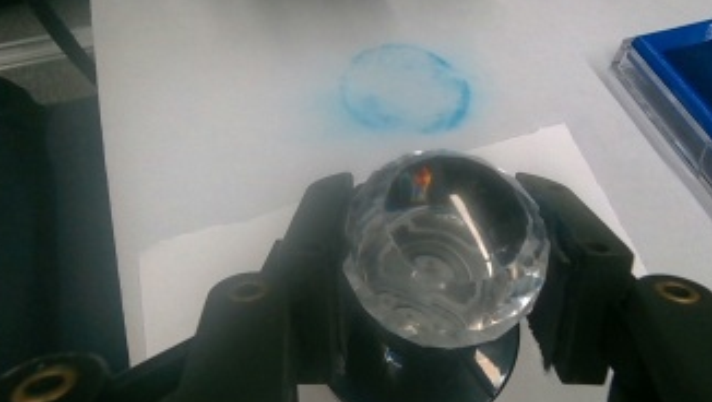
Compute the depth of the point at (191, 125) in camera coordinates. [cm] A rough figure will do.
17 centimeters
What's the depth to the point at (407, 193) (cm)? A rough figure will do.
9 centimeters
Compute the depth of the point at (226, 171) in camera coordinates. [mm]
160 millimeters
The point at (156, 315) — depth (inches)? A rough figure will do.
5 inches
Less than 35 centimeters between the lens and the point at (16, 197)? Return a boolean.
True
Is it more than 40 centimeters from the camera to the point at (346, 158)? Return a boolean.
False
